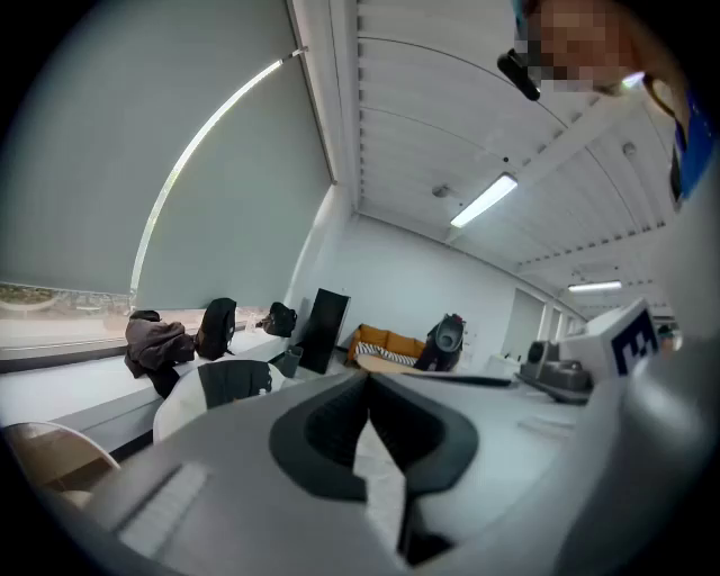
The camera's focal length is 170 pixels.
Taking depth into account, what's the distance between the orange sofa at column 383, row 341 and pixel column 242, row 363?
The distance is about 8.1 feet.
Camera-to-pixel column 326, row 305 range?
That's 6.8 feet.
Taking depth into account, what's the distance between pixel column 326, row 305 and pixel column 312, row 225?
That's roughly 3.6 feet.
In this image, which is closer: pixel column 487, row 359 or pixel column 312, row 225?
Pixel column 312, row 225 is the nearer one.
